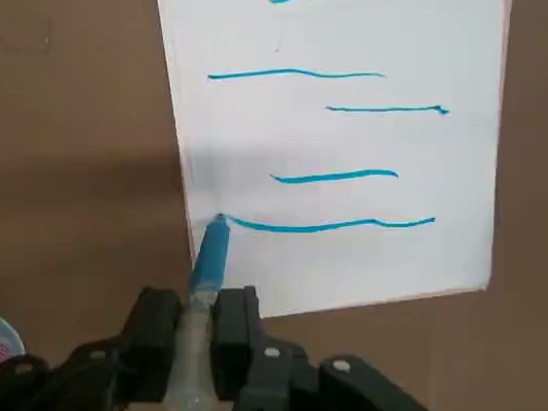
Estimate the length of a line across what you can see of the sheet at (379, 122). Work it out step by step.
Physical size: about 22.1 cm
Endpoints: (175, 122), (498, 122)
Apparent size = 498 - 175 = 323 px
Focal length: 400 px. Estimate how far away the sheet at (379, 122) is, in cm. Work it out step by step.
Depth = focal length * physical size / apparent size = 400 * 22.1 / 323 = 27.4 cm
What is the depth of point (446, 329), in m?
0.313
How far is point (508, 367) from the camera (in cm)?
32.8
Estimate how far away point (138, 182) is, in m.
0.265
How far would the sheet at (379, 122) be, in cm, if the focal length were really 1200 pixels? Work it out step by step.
Depth = focal length * physical size / apparent size = 1200 * 22.1 / 323 = 82.1 cm
